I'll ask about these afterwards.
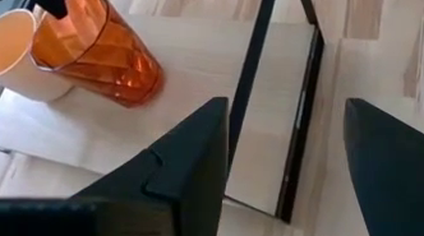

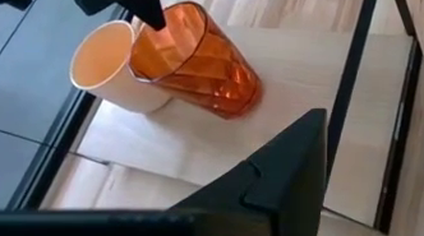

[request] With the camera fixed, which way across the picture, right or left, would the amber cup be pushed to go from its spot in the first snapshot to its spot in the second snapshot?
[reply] right
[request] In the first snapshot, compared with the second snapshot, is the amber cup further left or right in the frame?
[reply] left
